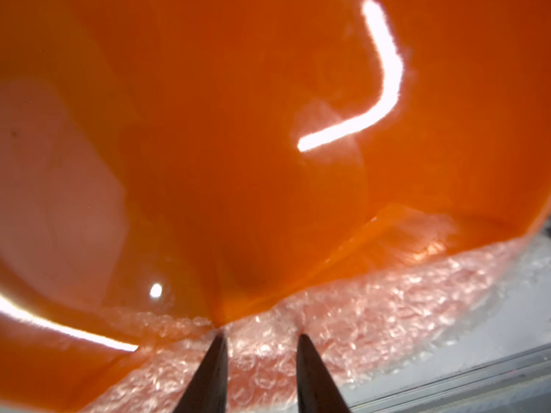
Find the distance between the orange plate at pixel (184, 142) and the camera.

Somewhere near 5.8 cm.

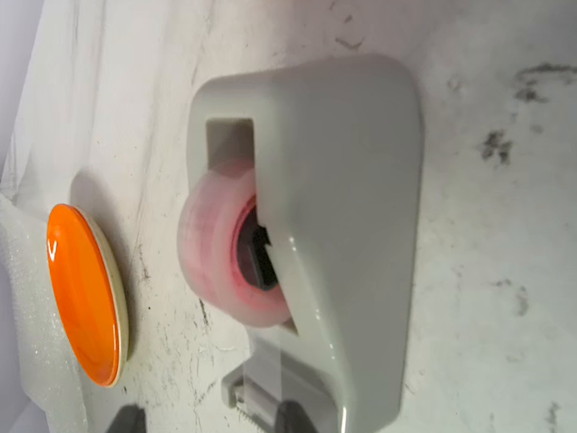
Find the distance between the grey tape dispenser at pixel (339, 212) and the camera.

Somewhere near 12.0 cm.

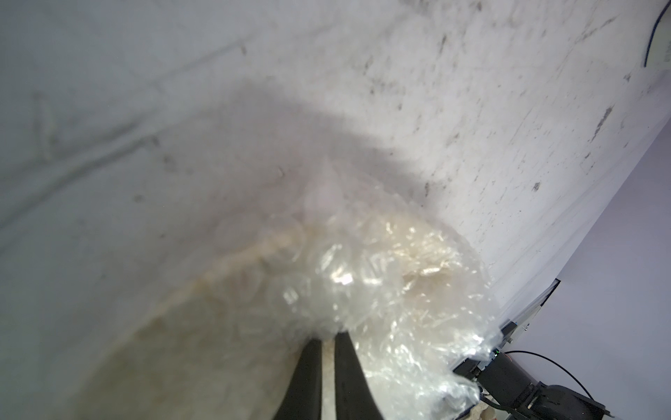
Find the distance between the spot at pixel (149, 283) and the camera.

Somewhere near 5.4 cm.

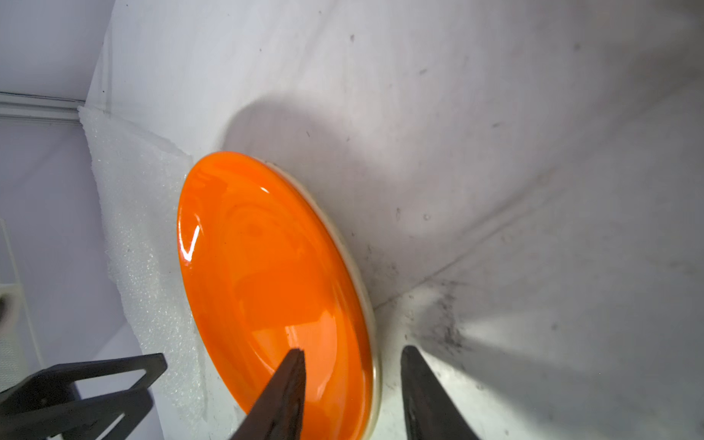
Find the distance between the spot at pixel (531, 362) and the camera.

Somewhere near 7.9 cm.

